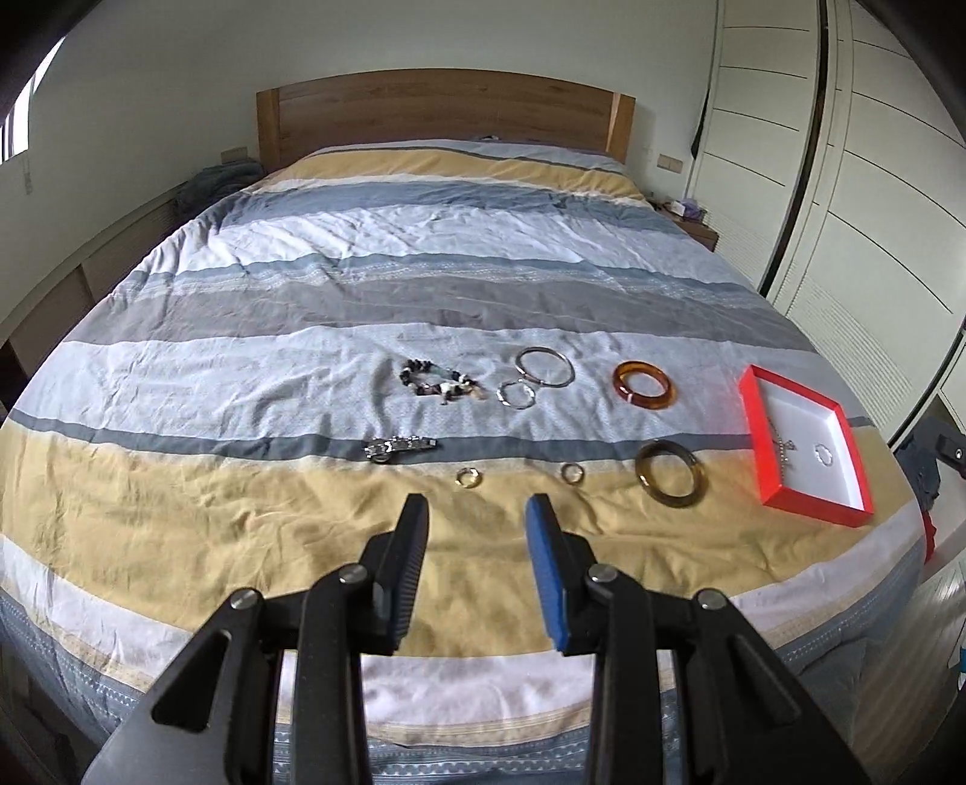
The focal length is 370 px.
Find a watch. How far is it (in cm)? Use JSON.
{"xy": [399, 448], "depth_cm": 32.4}
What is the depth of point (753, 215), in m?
1.230
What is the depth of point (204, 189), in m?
1.151
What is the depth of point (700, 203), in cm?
159.3
